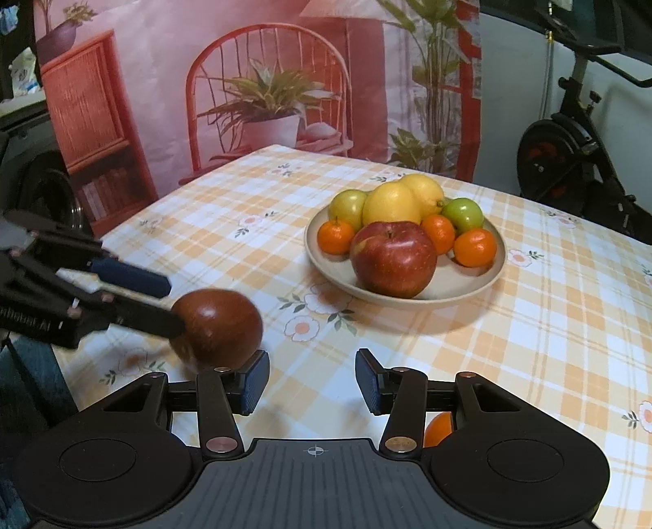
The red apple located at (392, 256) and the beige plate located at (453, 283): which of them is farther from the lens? The beige plate
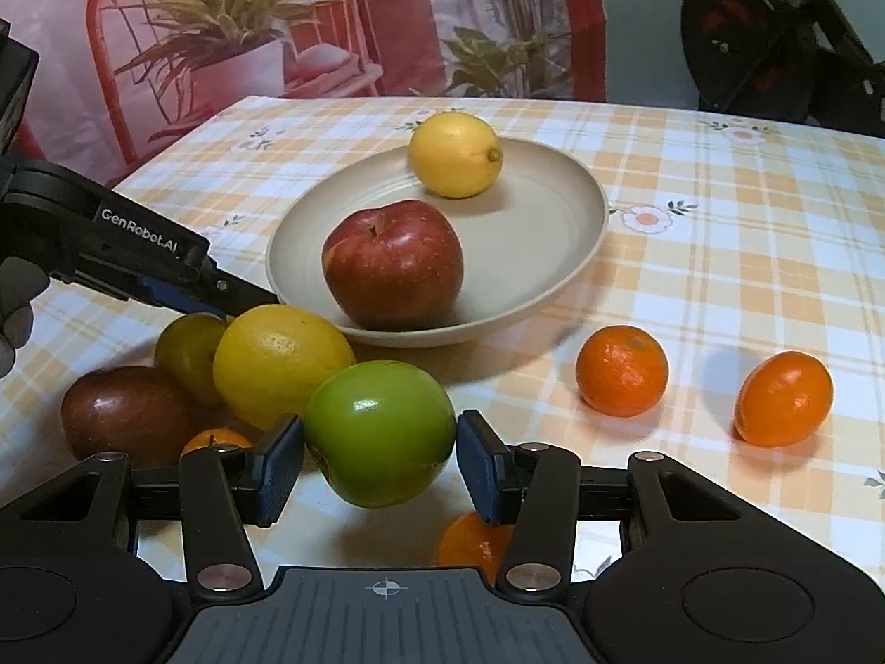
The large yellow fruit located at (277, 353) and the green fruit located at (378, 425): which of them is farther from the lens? The large yellow fruit
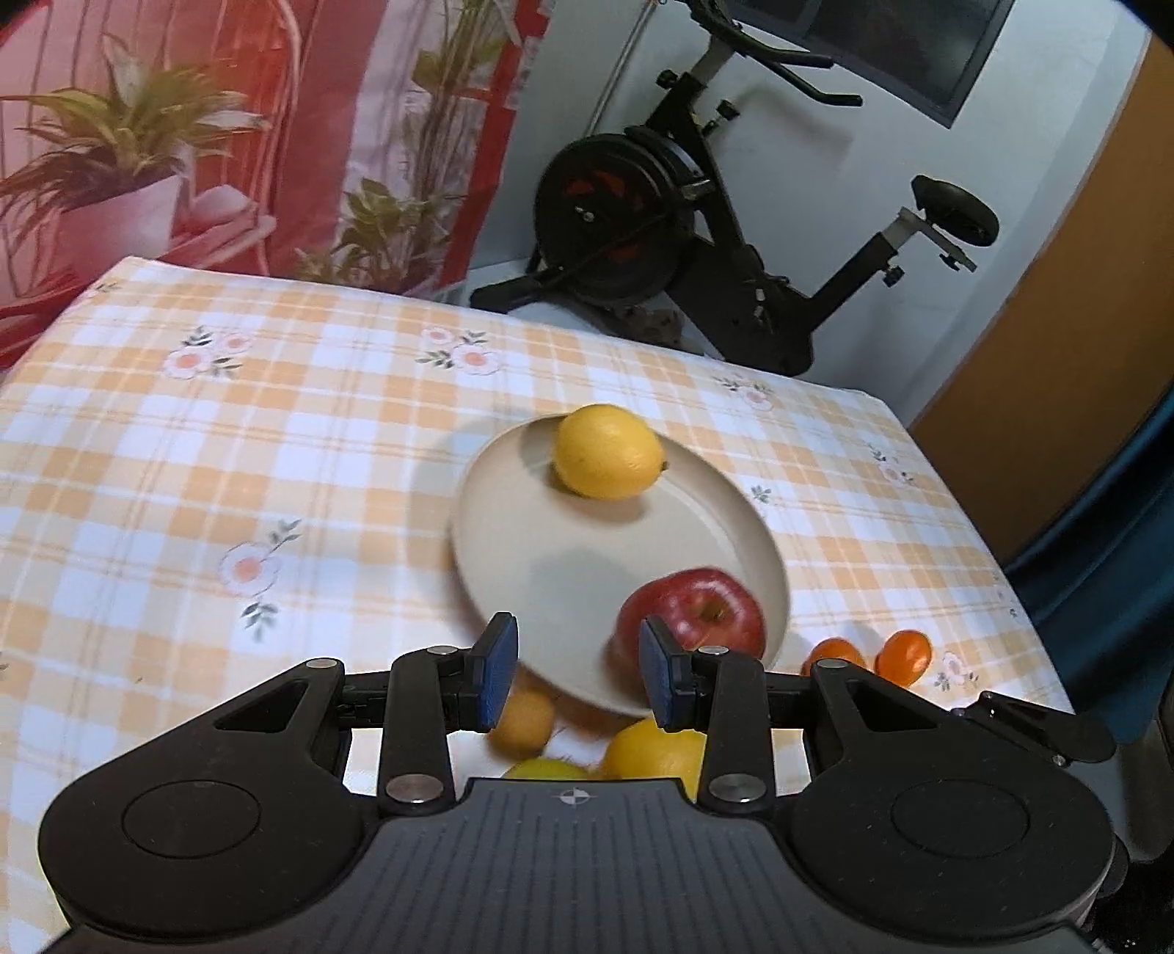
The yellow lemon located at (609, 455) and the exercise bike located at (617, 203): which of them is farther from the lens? The exercise bike
